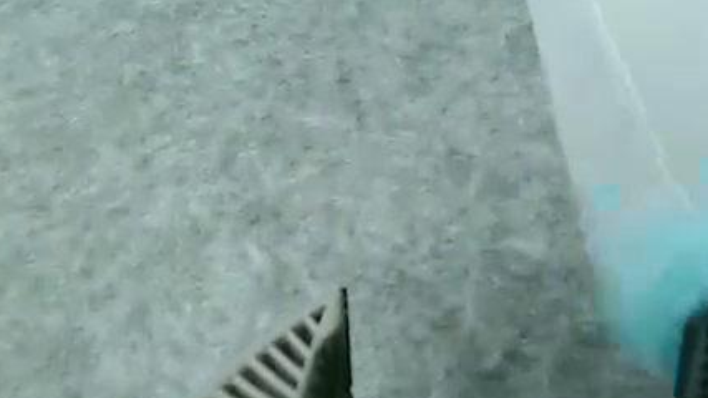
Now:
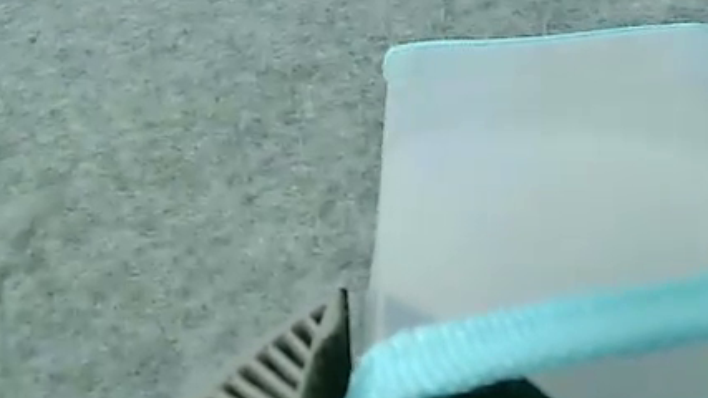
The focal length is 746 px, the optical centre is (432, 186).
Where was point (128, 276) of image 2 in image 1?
[23, 264]
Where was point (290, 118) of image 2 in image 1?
[178, 66]
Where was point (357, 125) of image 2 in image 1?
[251, 64]
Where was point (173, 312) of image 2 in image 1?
[77, 297]
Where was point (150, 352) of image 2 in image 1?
[57, 343]
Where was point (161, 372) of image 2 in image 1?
[71, 363]
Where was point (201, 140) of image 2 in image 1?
[83, 102]
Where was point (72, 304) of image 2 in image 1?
out of view
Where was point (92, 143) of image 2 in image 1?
out of view
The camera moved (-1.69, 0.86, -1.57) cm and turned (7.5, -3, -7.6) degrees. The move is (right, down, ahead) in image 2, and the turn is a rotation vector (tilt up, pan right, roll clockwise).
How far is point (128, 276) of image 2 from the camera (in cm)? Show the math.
Same point in image 1: (23, 264)
Lens distortion: small
With the camera's turn undone = (23, 264) rotated by (-7.5, 3, 7.6) degrees = (53, 309)
Parallax in x = 53 - 128 = -75 px
Pixels from centre = 53 - 432 = -379 px
Depth = (focal length × move right - pixels from centre × move ahead) / parallax = (746 × (-1.69) - (-379) × (-1.57)) / (-75) = (-1260.74 - 595.03) / (-75) = -1855.77 / (-75) = 24.7 cm
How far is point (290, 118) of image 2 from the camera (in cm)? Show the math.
Same point in image 1: (178, 66)
Lens distortion: small
With the camera's turn undone = (178, 66) rotated by (-7.5, 3, 7.6) degrees = (235, 137)
Parallax in x = 235 - 290 = -55 px
Pixels from centre = 235 - 432 = -197 px
Depth = (focal length × move right - pixels from centre × move ahead) / parallax = (746 × (-1.69) - (-197) × (-1.57)) / (-55) = (-1260.74 - 309.29) / (-55) = -1570.03 / (-55) = 28.5 cm
